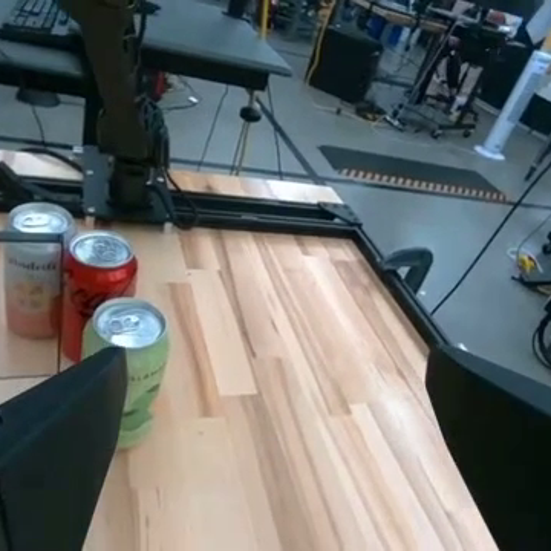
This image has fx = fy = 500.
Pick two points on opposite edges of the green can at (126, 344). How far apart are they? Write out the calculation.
True span: about 9.2 cm
Edges: (109, 300), (151, 406)
Span in the image = sqrt((151 - 109)^2 + (406 - 300)^2) = 114 px
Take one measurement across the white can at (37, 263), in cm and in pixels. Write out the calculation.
True span: about 13.3 cm
Edges: (29, 337), (44, 202)
Span in the image = sqrt((44 - 29)^2 + (337 - 202)^2) = 136 px
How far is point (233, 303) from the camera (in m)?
0.61
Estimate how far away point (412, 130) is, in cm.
453.9
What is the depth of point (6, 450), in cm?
6.2
